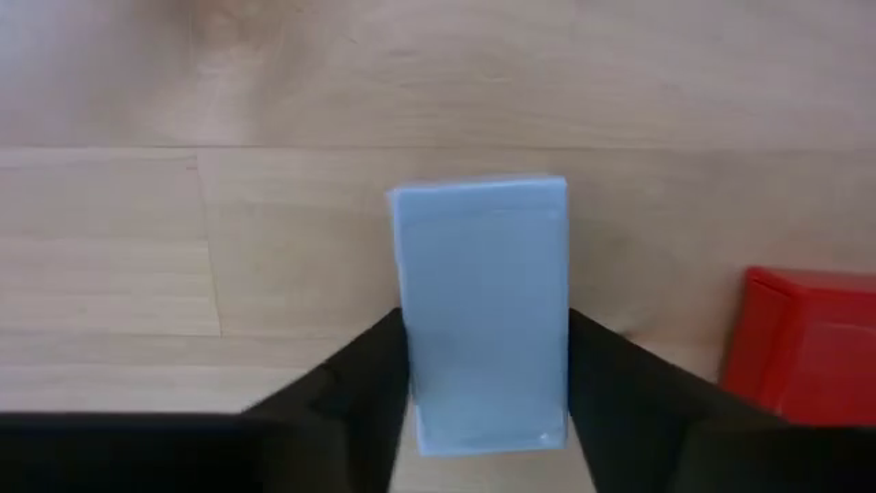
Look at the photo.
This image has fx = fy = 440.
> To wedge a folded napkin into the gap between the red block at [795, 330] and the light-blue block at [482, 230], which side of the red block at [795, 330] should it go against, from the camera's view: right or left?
left
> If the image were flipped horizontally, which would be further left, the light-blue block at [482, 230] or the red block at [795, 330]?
the red block
